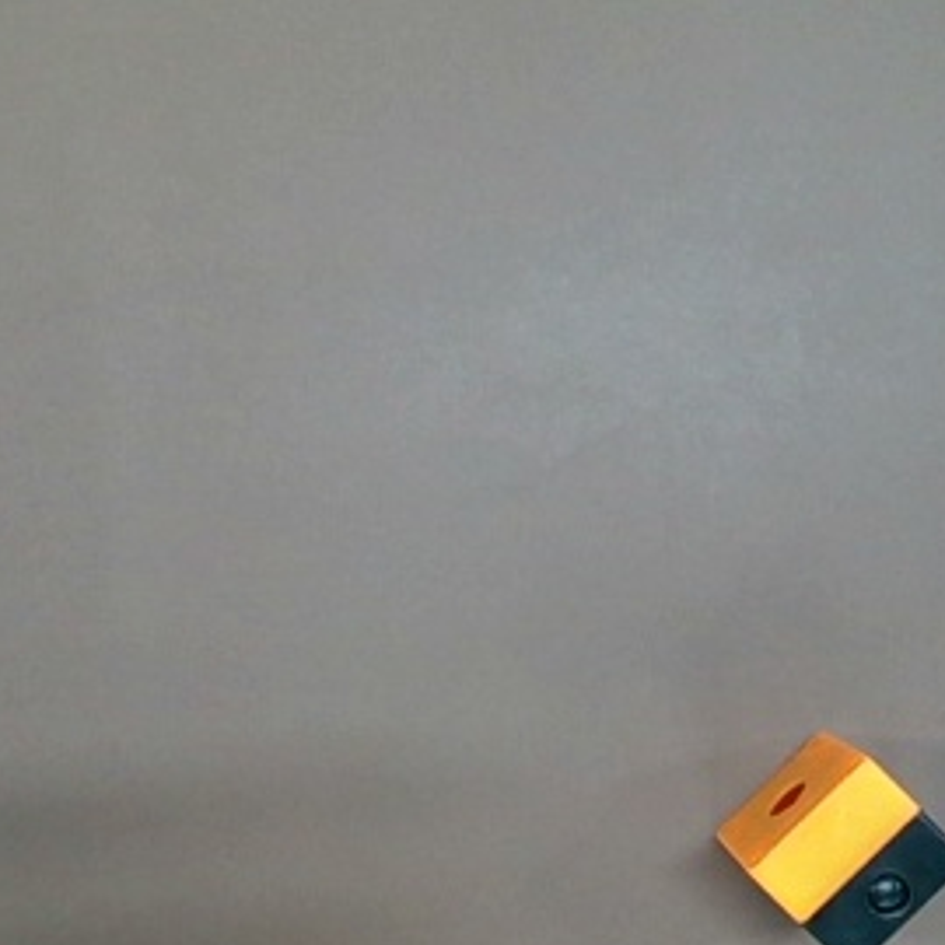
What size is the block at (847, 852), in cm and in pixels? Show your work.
Real size ≈ 8.6 cm
Edge pixels: (773, 778), (909, 914)
Size in the image = sqrt((909 - 773)^2 + (914 - 778)^2) = 192 px
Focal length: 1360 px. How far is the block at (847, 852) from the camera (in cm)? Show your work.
Depth = focal length * real size / size in the image = 1360 * 8.6 / 192 = 60.9 cm
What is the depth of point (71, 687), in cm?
65.0
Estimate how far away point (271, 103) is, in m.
0.62
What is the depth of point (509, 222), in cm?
62.3
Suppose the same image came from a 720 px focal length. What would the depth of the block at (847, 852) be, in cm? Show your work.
Depth = focal length * real size / size in the image = 720 * 8.6 / 192 = 32.2 cm
